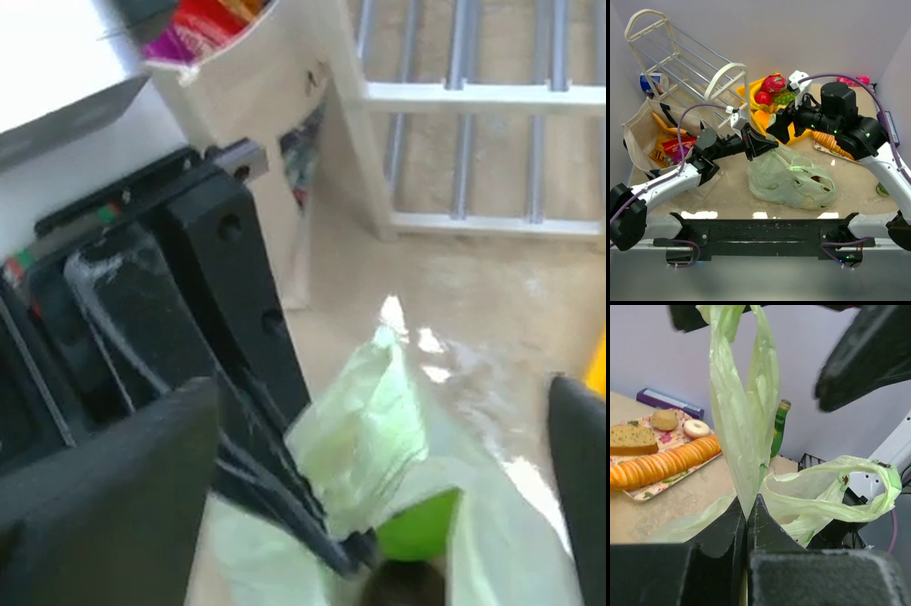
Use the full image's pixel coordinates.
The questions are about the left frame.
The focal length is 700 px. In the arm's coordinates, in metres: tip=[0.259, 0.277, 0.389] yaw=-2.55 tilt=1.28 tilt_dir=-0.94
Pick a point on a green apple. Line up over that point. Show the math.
Green apple: at (422, 524)
Where the gripper would land: (380, 386)
Error right in the image ≈ -0.008 m, ignoring height (the point only appears right of the landing spot because of the viewpoint)
Error up in the image ≈ -0.006 m
Image right, in the arm's axes = (cos(yaw), sin(yaw)) = (cos(-2.55), sin(-2.55)) = (-0.830, -0.558)
Image up, in the arm's axes = (-sin(yaw), cos(yaw)) = (0.558, -0.830)
Move = error right × image right + error up × image up = -0.008 × (-0.830, -0.558) + (-0.006) × (0.558, -0.830) = (0.003, 0.009) m
New position = tip + move = (0.259, 0.277) + (0.003, 0.009) = (0.262, 0.286) m
Length of the move = √(0.003² + 0.009²) = 0.009 m
Lined up before moving (within 0.02 m)? 0.009 < 0.02, so yes
